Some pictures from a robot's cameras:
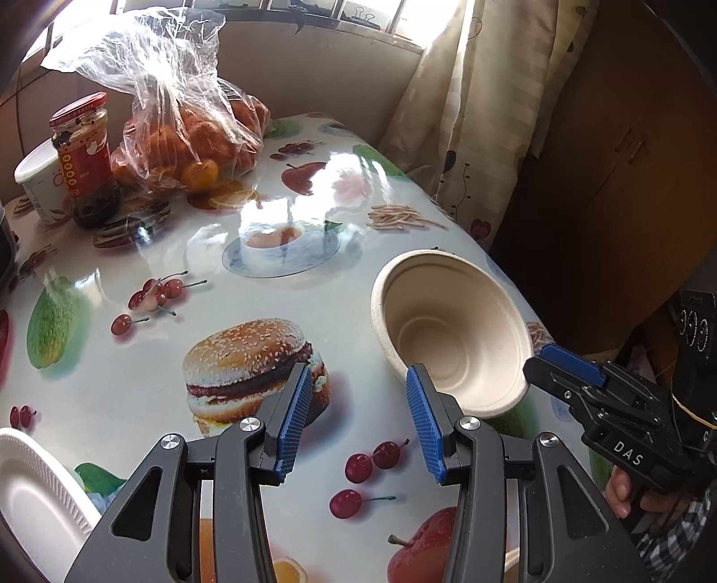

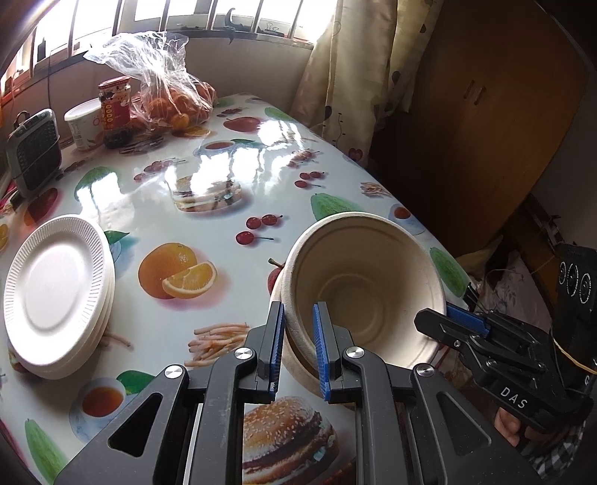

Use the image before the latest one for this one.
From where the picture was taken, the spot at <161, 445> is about 2.4 inches away.
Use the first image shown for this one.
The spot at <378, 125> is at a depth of 22.4 inches.
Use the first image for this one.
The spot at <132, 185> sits 8.2 inches from the camera.
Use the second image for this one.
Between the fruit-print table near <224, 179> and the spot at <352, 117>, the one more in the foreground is the fruit-print table near <224, 179>.
